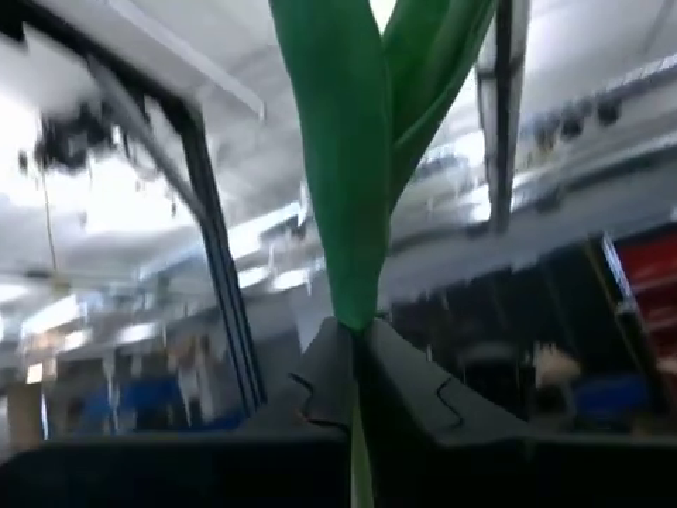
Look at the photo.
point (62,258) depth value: 374cm.
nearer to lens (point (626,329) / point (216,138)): Point (216,138).
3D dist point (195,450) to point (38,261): 441cm.
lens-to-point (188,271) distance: 476cm.
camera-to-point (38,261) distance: 367cm.
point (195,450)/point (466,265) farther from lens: Point (466,265).
